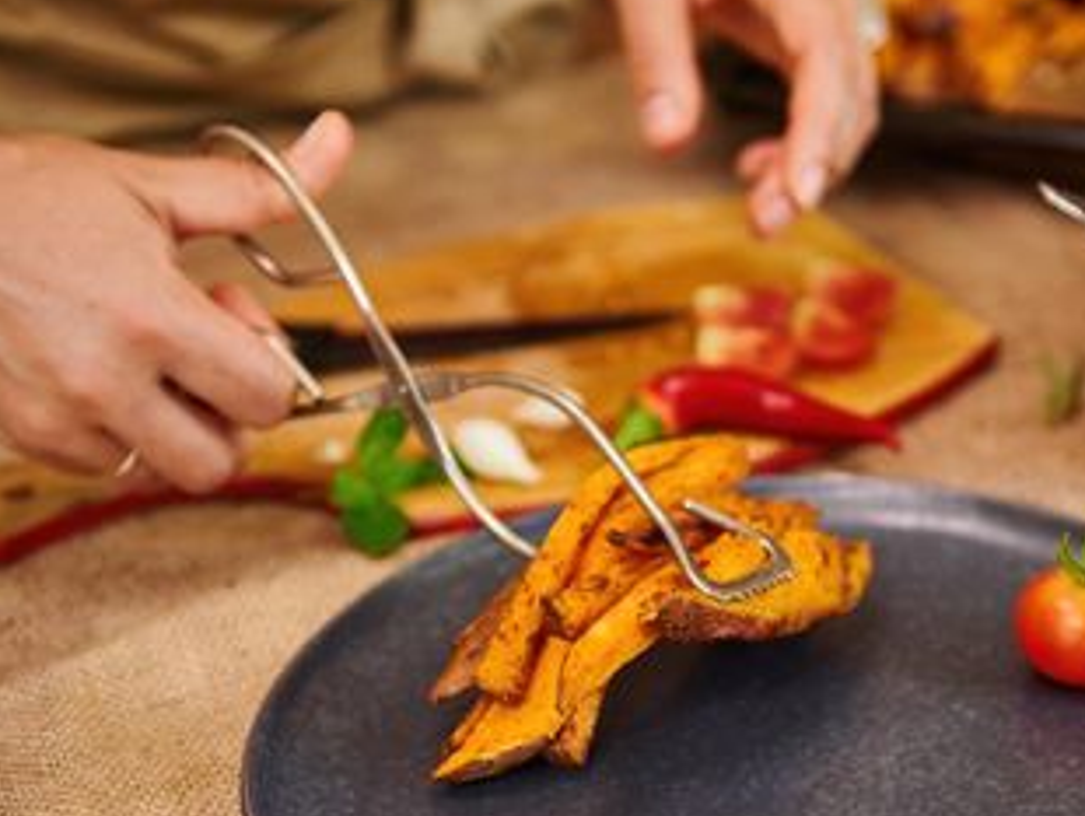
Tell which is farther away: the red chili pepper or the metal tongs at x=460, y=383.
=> The red chili pepper
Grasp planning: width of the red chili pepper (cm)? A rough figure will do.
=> 2 centimeters
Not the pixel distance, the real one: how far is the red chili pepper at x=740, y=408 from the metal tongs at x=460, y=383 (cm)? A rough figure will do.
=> 14 centimeters
